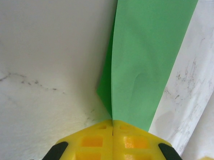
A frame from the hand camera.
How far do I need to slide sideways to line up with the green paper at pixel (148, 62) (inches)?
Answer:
1 in right.
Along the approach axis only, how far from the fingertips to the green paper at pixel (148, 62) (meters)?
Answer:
0.04 m.
